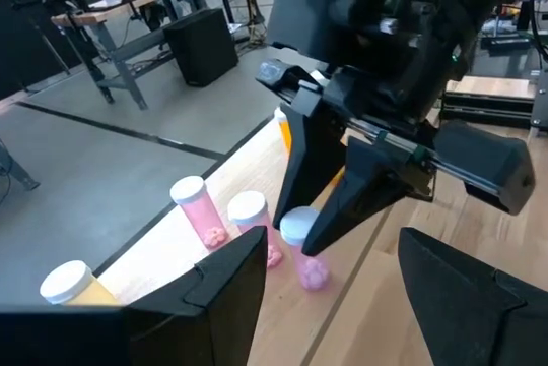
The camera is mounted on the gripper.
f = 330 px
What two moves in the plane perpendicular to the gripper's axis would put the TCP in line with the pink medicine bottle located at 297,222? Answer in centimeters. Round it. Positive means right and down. -2, 3
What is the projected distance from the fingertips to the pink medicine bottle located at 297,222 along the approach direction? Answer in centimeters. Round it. 9
